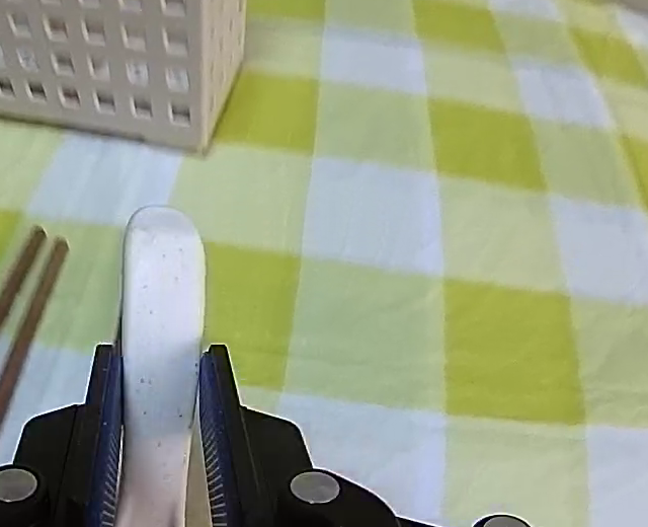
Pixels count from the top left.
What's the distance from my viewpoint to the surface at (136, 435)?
11.6 centimeters

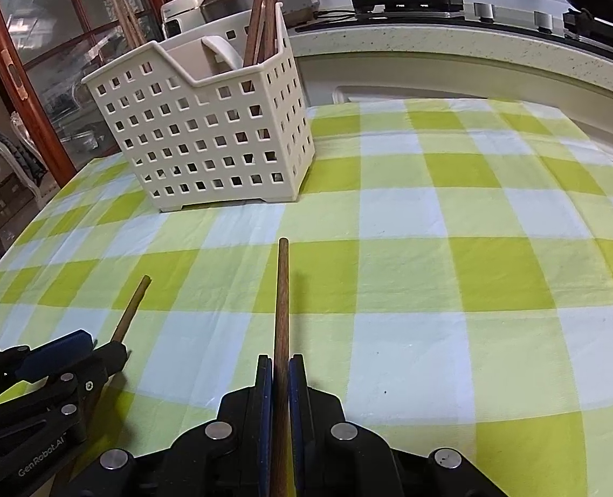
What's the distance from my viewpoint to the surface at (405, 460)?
7.0 centimeters

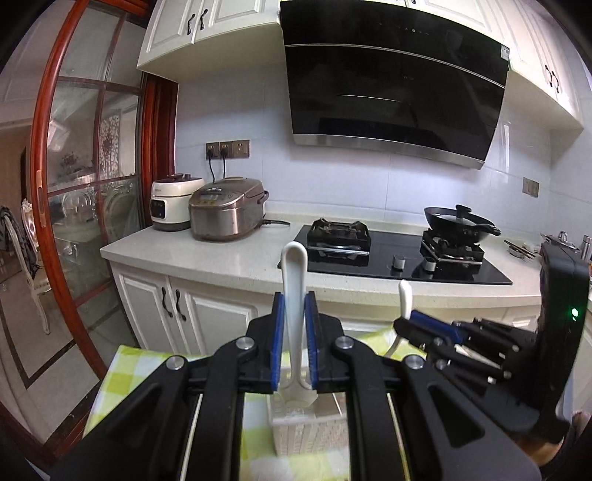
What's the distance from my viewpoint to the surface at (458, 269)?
60.9 centimeters

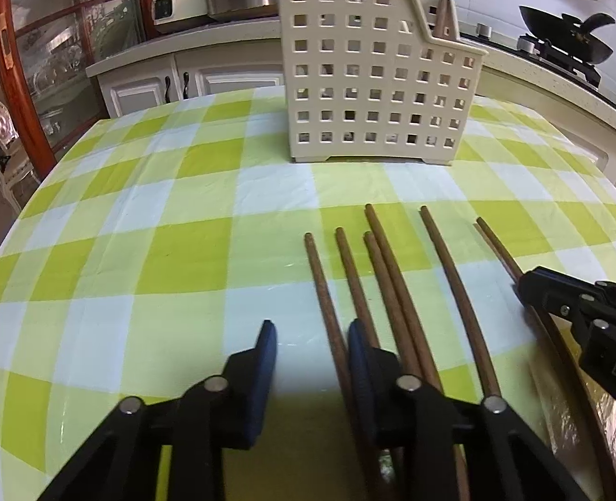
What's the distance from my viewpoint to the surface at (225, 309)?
14.1 centimeters

